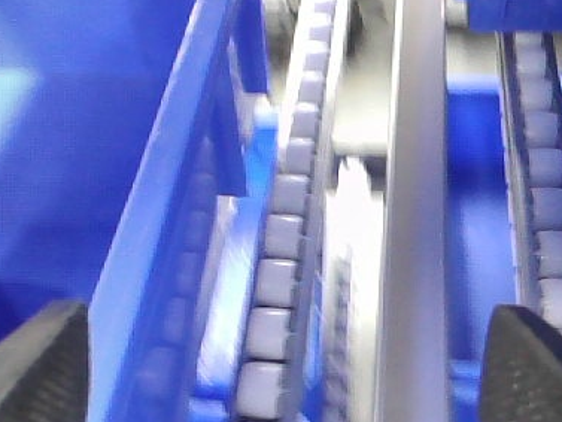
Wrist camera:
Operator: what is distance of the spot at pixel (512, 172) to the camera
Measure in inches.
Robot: approximately 20.7 in
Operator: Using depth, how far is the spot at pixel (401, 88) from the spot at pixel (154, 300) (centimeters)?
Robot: approximately 32.0 cm
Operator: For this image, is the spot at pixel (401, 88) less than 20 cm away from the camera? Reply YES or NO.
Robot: NO
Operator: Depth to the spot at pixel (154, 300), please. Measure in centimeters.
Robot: approximately 27.0 cm
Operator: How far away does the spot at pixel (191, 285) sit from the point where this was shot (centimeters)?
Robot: approximately 39.0 cm
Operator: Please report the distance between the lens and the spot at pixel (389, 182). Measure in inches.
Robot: approximately 18.7 in
